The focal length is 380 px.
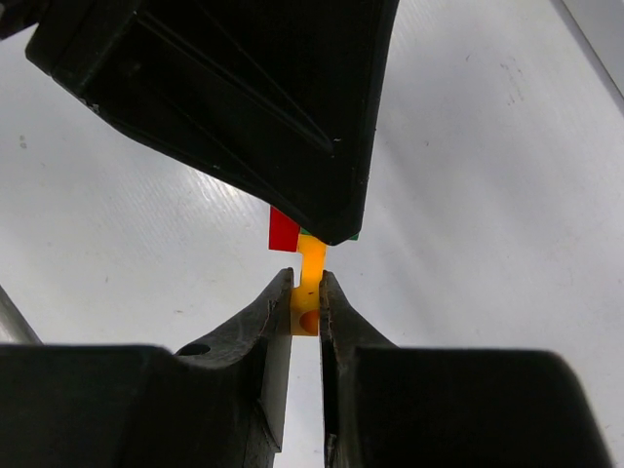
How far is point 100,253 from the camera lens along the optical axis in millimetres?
279

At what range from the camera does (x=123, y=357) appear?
3.3 centimetres

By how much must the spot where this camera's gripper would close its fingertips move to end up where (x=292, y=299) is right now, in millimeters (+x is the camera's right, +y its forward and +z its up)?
(-4, -21, -4)

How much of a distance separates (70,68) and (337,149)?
0.057 meters

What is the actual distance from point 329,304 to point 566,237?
21.6 centimetres

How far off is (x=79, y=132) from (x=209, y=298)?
0.489 feet

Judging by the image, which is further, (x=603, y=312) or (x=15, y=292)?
(x=15, y=292)

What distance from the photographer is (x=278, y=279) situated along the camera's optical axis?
134 millimetres

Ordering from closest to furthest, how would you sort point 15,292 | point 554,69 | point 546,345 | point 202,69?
point 202,69
point 554,69
point 546,345
point 15,292

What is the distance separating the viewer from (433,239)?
257 mm

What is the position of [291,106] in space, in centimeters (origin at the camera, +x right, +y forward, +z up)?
(-0.7, 8.8, 2.9)

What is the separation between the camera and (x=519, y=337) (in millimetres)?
262

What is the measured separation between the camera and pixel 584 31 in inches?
8.95

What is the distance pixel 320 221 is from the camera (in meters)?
0.106

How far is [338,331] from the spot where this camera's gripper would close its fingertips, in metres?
0.063

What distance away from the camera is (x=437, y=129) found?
0.811ft

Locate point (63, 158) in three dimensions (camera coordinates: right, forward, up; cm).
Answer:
(-18.3, 27.1, 5.3)

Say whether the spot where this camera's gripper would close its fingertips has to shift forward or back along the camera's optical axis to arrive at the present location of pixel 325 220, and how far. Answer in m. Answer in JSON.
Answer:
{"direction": "back", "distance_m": 0.043}

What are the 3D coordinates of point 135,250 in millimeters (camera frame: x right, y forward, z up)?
(-134, 276, -13)

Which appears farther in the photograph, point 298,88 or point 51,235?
point 51,235

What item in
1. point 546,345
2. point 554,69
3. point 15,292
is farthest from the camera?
point 15,292

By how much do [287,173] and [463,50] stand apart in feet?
0.658

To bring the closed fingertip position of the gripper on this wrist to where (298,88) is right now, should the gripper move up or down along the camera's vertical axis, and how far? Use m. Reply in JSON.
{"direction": "up", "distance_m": 0.051}

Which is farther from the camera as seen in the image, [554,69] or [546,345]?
[546,345]

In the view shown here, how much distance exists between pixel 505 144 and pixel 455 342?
13.7 cm

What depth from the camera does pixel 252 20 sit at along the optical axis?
7.6cm

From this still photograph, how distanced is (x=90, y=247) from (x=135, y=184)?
5.9cm
